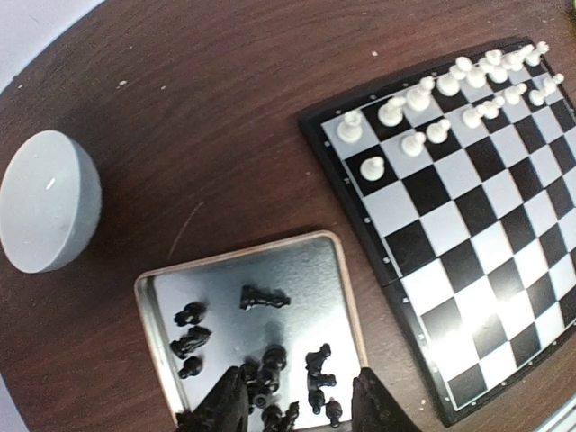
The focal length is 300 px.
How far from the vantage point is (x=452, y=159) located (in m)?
0.212

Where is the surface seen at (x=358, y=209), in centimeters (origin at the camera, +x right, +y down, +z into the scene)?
(4.5, -1.1, 21.4)

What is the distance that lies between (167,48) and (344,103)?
193mm

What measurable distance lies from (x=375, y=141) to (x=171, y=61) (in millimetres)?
212

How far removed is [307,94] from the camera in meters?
0.241

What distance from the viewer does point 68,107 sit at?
0.261m

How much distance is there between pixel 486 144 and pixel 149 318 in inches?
12.34

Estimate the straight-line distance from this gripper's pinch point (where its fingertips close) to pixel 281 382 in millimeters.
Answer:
147

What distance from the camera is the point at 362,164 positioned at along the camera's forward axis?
0.216m

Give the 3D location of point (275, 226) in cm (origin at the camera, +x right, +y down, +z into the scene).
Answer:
(-1.6, 0.1, 23.3)

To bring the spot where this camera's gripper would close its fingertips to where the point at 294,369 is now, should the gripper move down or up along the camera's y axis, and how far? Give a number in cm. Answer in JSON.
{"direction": "down", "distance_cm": 6.1}

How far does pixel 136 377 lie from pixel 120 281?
3.58 inches

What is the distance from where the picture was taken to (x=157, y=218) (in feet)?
0.788

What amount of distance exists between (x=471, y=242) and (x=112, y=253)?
303 millimetres

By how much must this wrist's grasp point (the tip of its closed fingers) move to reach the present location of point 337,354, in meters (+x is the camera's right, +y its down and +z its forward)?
(0.031, 0.047, 0.127)

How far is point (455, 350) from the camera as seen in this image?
19.9 centimetres

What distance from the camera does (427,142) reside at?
21.4 cm

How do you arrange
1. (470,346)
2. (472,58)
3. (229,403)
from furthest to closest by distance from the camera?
(472,58)
(470,346)
(229,403)

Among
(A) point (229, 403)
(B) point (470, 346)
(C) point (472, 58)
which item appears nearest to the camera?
(A) point (229, 403)

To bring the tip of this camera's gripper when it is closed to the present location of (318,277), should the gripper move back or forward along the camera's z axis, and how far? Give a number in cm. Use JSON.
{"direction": "forward", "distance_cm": 13.3}

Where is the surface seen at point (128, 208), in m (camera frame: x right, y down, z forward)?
(-0.150, -0.015, 0.243)

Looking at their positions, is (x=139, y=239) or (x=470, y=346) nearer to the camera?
(x=470, y=346)

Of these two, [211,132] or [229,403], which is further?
[211,132]

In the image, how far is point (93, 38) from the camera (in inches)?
10.63

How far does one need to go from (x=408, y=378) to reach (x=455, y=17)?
35.6cm

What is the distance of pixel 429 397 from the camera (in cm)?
21.1

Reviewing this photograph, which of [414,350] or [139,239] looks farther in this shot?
[139,239]
